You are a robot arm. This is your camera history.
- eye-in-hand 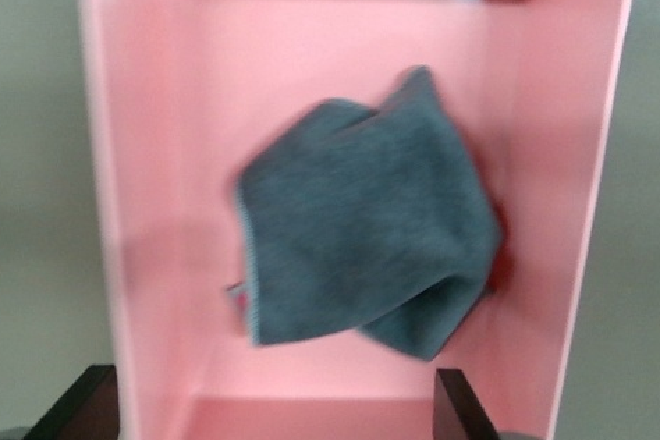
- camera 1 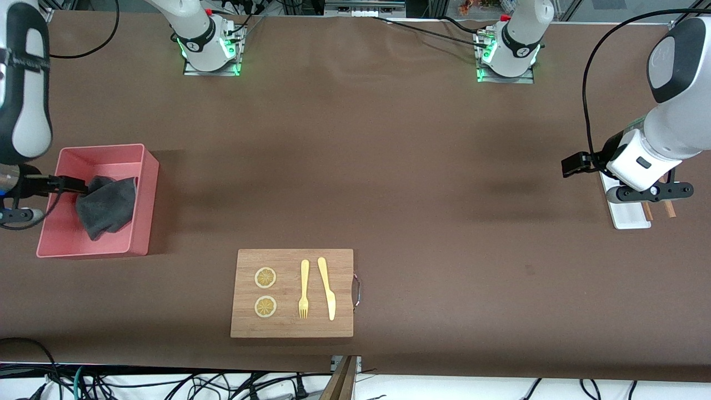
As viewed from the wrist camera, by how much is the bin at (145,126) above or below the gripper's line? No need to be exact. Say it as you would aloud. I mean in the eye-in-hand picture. eight centimetres up
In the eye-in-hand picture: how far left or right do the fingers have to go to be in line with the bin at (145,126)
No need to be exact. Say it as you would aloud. eight centimetres left
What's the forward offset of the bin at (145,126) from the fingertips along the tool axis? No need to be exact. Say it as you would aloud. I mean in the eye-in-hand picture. fifteen centimetres
